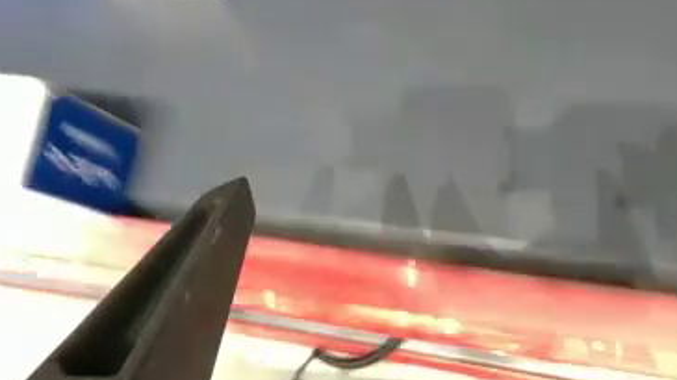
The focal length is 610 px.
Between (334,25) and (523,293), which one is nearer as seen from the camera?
(523,293)

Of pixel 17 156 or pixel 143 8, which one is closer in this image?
pixel 17 156

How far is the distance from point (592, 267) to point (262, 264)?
0.133 metres

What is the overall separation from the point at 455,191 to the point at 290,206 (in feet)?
0.225

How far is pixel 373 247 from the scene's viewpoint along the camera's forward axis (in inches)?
9.61

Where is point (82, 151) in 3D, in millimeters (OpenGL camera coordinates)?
(-96, 14, -247)

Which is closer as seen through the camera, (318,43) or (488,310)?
(488,310)

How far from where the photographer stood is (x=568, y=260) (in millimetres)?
219

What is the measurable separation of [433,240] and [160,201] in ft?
0.390

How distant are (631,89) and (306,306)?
161 millimetres

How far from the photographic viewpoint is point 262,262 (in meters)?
0.255

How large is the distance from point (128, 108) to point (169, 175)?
40 millimetres

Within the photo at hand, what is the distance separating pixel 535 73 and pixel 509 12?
0.032 metres

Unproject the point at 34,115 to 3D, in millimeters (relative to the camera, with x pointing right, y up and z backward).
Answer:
(-104, 25, -228)

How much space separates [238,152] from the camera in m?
0.269

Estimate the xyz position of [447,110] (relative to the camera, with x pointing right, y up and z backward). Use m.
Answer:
(0.047, 0.034, -0.251)

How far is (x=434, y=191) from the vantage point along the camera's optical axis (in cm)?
24.1

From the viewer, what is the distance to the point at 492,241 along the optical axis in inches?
8.99

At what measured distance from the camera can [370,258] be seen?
0.792ft

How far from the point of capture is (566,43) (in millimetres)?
247

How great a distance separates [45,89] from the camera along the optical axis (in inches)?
9.06
